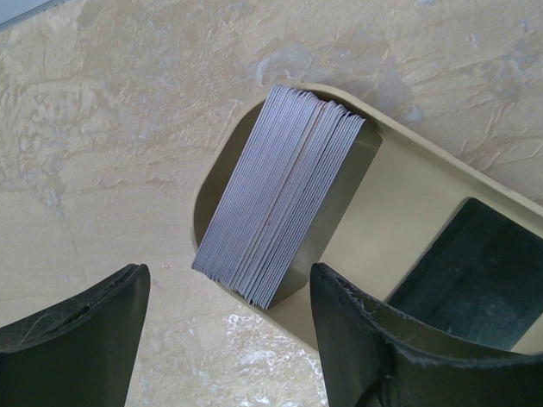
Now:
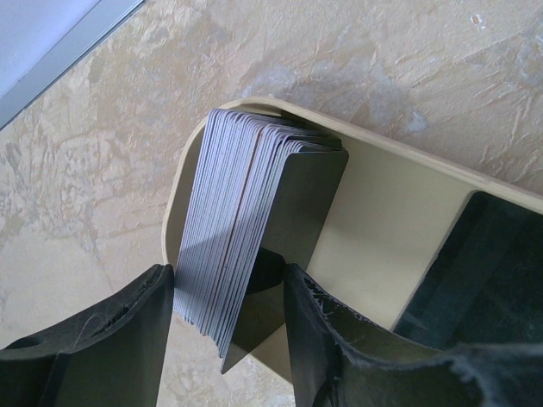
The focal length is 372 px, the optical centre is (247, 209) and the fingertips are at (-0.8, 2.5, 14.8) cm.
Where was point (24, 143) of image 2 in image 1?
out of view
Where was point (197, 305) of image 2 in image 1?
[230, 260]
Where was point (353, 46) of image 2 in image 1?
[370, 41]
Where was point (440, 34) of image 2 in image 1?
[442, 44]
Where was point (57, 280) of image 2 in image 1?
out of view
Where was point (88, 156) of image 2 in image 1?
[65, 104]
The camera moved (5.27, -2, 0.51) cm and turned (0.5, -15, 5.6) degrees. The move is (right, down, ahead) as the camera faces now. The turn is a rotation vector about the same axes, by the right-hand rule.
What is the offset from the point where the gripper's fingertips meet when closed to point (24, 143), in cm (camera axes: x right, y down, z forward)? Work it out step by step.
Same point in image 1: out of view, so can't triangulate
Depth by eye ≈ 29.7 cm
Right of the camera ≈ -18.1 cm
Down from the camera ≈ -5.4 cm
Offset = (right, down, depth) − fingertips = (-18.1, -5.4, 29.7) − (-0.8, 2.5, 14.8) = (-17.3, -7.9, 14.9) cm
Between the fingers? no
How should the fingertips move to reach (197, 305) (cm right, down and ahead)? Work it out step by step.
Same point in image 1: (230, 260)
Lens distortion: small
Corrected for the turn = (230, 260) rotated by (-0.5, 15, -5.6) degrees = (334, 261)
Shift in x = 334 − 197 = 137 px
Pixels from centre = 334 − 247 = 87 px
Depth = (focal length × move right − pixels from centre × move ahead) ÷ shift = (372 × 5.27 − 87 × 0.51) ÷ 137 = (1960.44 − 44.37) ÷ 137 = 1916.07 ÷ 137 = 14.0 cm
Right of the camera = (x − centre x) × depth ÷ focal length = (197 − 247) × 14.0 ÷ 372 = -1.9 cm
Down from the camera = (y − centre y) × depth ÷ focal length = (305 − 209) × 14.0 ÷ 372 = 3.6 cm
Offset = (right, down, depth) − fingertips = (-1.9, 3.6, 14.0) − (-0.8, 2.5, 14.8) = (-1.1, 1.1, -0.8) cm
Between the fingers? yes
